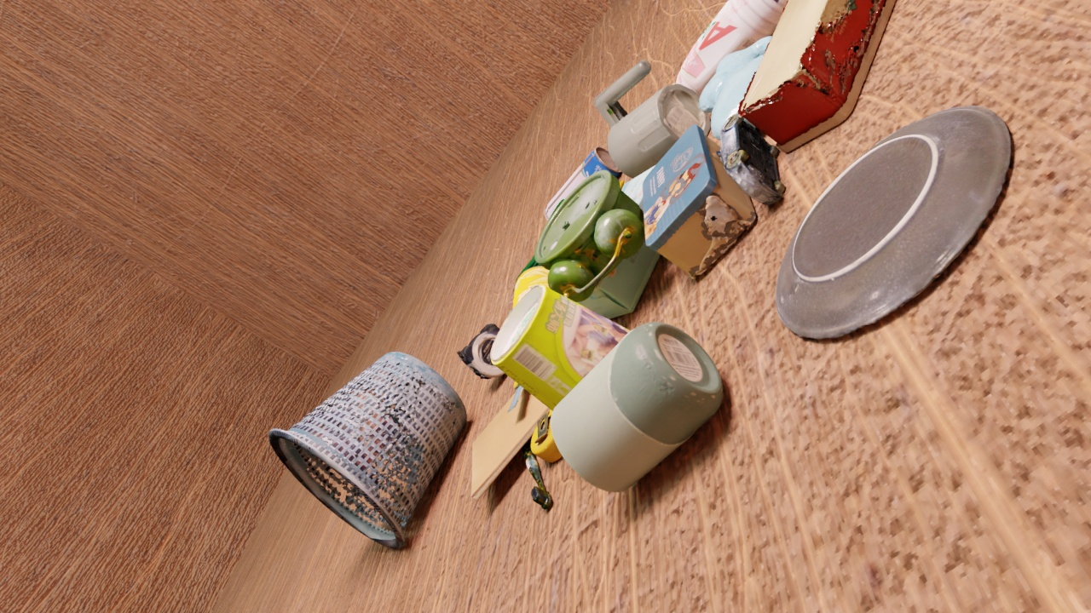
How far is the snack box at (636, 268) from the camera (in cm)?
84.8
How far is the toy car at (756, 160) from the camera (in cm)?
68.9
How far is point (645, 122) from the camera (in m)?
0.906
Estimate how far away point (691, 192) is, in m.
0.720
